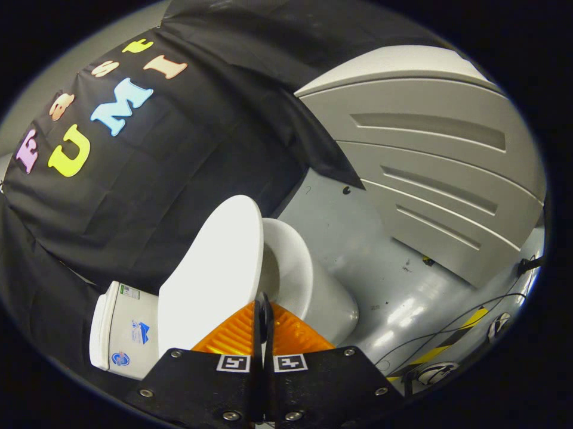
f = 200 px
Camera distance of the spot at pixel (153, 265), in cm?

Roughly 93 cm.

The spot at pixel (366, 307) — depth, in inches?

Roughly 18 in.

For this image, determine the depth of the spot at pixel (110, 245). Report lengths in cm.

Roughly 76 cm.

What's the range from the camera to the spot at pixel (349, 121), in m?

Roughly 0.25 m.

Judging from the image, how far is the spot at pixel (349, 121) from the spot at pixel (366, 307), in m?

Roughly 0.52 m.

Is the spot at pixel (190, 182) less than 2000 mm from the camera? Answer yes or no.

Yes.

